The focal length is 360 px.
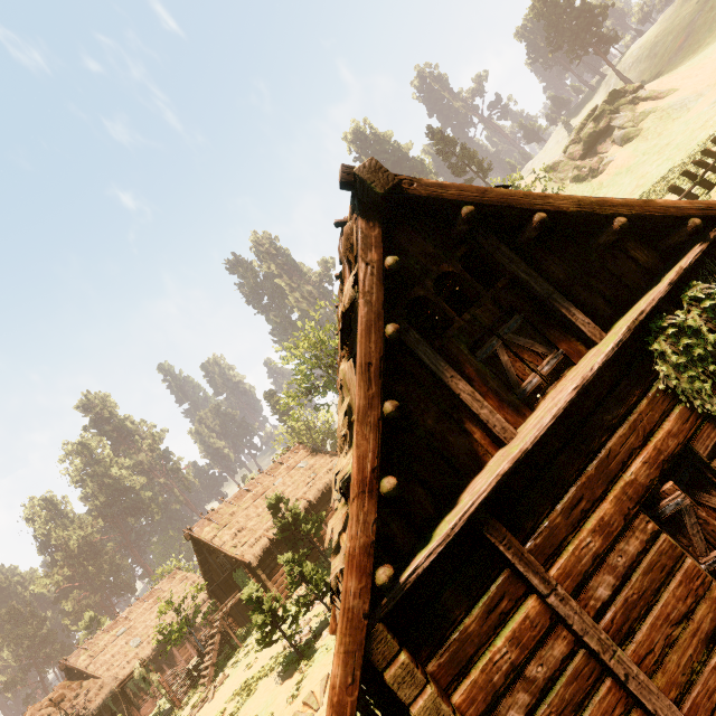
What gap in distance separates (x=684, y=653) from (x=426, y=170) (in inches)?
3408

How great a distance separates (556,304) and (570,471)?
239 cm

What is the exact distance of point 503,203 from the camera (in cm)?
524

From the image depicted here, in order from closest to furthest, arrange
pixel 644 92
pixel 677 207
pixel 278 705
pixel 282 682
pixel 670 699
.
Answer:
pixel 670 699 → pixel 677 207 → pixel 278 705 → pixel 282 682 → pixel 644 92

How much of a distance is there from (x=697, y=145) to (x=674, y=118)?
475 inches

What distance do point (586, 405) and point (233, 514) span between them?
2811 centimetres

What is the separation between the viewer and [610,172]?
38.7m

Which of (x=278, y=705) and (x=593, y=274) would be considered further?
(x=278, y=705)

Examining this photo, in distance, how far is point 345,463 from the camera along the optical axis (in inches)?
183

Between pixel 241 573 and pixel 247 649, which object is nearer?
pixel 247 649

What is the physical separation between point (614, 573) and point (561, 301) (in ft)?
11.7

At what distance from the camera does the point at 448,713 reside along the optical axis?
351 cm

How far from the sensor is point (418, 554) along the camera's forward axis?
407cm

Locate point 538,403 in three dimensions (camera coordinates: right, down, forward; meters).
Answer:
(2.57, 0.65, 5.10)

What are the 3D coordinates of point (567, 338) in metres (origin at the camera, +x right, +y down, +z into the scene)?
(3.12, -0.29, 5.33)

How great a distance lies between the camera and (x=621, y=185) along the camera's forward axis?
117ft

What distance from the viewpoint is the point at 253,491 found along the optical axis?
2920cm

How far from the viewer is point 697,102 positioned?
33.8 m

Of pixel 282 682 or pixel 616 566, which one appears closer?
pixel 616 566

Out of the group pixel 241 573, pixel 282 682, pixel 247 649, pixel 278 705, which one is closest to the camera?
pixel 278 705

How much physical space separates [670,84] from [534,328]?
54128mm

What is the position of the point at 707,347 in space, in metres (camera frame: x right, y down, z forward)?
(4.78, -0.15, 4.89)

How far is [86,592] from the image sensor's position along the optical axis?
62406 mm
